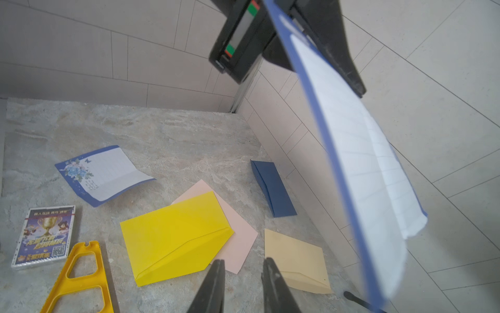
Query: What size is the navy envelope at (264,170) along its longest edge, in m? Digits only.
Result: 0.216
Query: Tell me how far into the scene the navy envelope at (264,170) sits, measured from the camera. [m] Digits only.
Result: 0.683
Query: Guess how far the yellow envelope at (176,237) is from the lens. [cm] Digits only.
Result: 39.5
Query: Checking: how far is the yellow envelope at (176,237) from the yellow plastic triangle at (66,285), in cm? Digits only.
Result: 17.7
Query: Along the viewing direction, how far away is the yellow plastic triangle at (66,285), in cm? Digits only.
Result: 27.1
